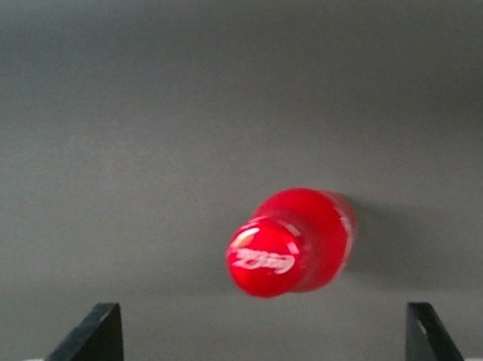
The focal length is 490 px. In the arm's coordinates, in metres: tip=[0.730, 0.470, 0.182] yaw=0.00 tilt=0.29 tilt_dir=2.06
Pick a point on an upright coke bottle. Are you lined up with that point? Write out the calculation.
Upright coke bottle: pixel (290, 242)
Where the gripper would land: (269, 301)
Gap right in the picture ~ 0.008 m
Gap up in the picture ~ 0.021 m
Picture right, in the arm's axes = (cos(yaw), sin(yaw)) = (cos(0.00), sin(0.00)) = (1.000, 0.000)
Picture up, in the arm's axes = (-sin(yaw), cos(yaw)) = (0.000, 1.000)
Move = gap right * picture right + gap up * picture up = 0.008 * (1.000, 0.000) + 0.021 * (0.000, 1.000) = (0.008, 0.021) m
Target = tip + move = (0.730, 0.470) + (0.008, 0.021) = (0.738, 0.491) m
Length of the move = sqrt(0.008**2 + 0.021**2) = 0.022 m
Lined up (within 0.02 m)? 0.022 >= 0.02, so no
